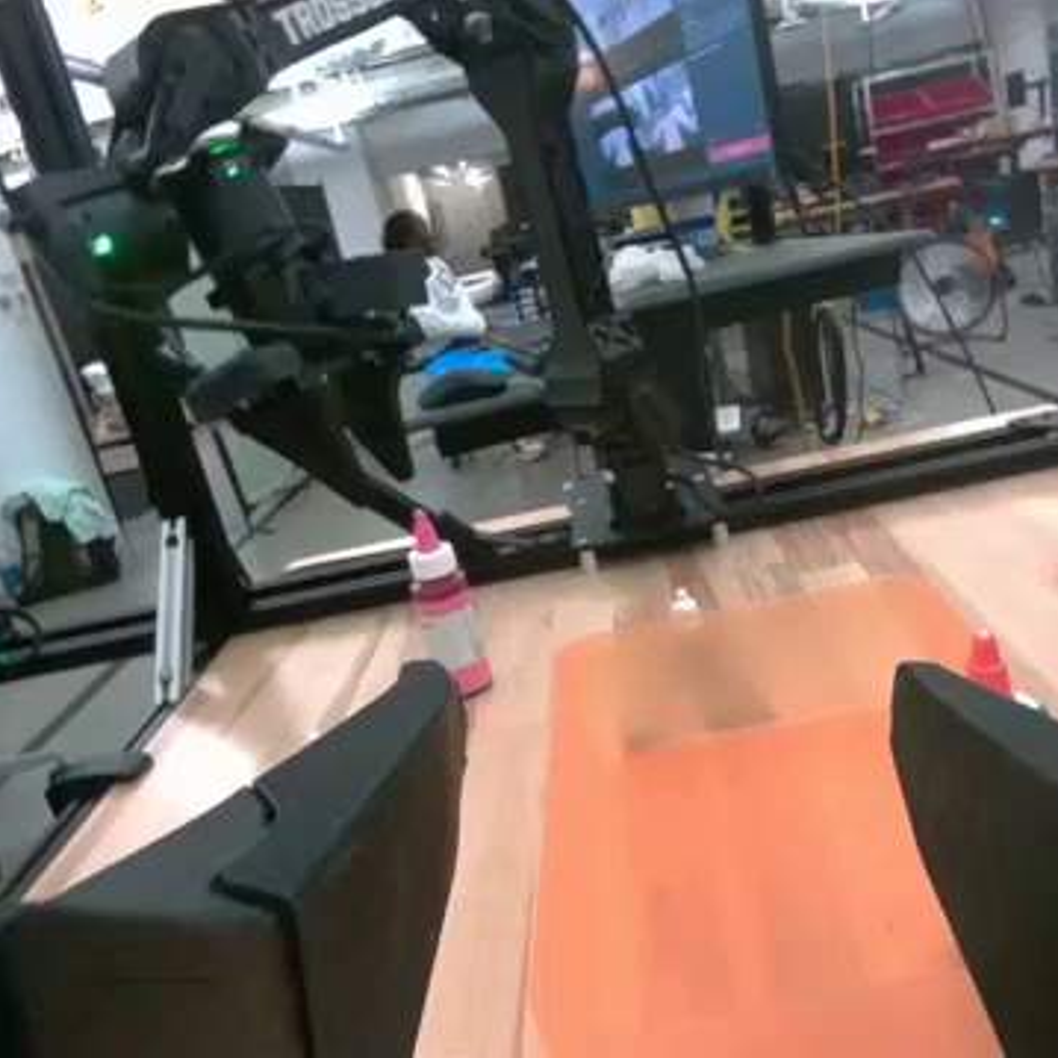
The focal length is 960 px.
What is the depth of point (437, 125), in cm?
438.7
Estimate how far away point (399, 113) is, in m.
4.436
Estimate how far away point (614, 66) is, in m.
1.348
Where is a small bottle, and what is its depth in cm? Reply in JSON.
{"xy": [440, 584], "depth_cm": 56.9}
